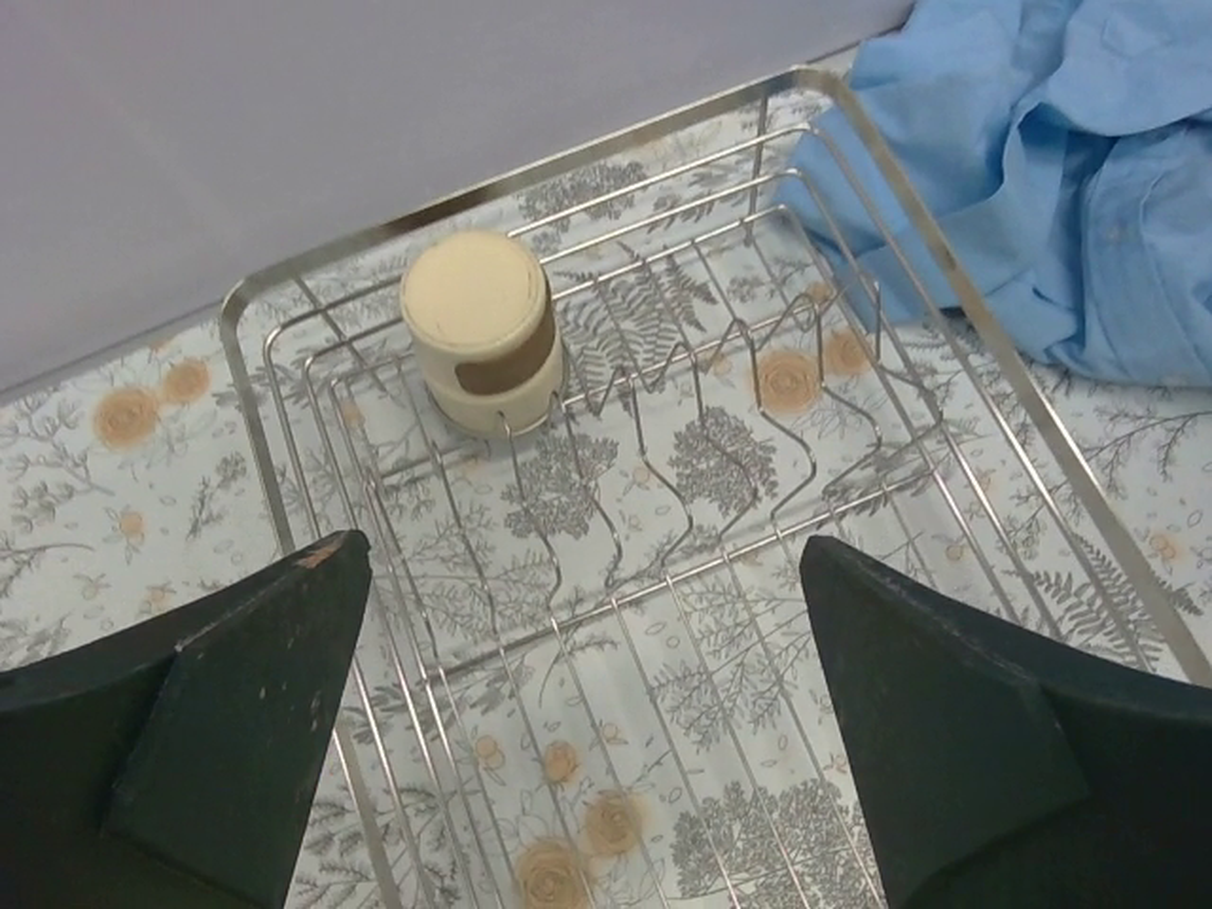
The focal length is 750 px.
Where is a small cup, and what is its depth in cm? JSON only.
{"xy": [478, 311], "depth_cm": 31.9}
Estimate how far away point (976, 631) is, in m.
0.094
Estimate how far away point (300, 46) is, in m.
0.351
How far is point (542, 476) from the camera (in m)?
0.415
